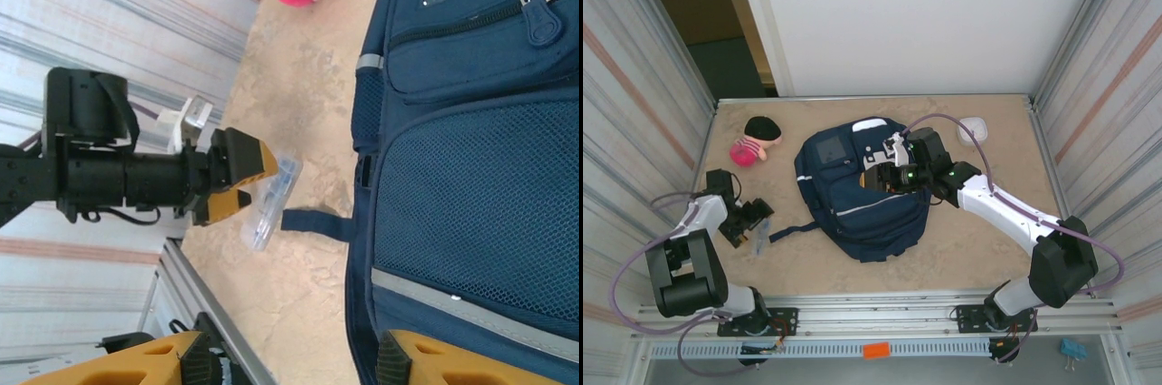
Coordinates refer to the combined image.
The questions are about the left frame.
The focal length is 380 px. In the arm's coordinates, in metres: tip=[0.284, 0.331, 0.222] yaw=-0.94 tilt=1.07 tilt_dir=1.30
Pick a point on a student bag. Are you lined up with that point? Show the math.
Student bag: pixel (485, 196)
Where the gripper would land if lowered vertically: (498, 336)
Gap right in the picture ≈ 0.005 m, after correcting for the viewing angle (in raw pixels, the point is left of the landing spot)
Gap up in the picture ≈ 0.066 m
Picture right, in the arm's axes = (cos(yaw), sin(yaw)) = (cos(-0.94), sin(-0.94)) = (0.590, -0.808)
Picture up, in the arm's axes = (-sin(yaw), cos(yaw)) = (0.808, 0.590)
Move = gap right × picture right + gap up × picture up = 0.005 × (0.590, -0.808) + 0.066 × (0.808, 0.590) = (0.056, 0.035) m
New position = tip + move = (0.284, 0.331) + (0.056, 0.035) = (0.340, 0.366) m
Length of the move = √(0.056² + 0.035²) = 0.066 m
Lined up (within 0.02 m)? 0.066 ≥ 0.02, so no
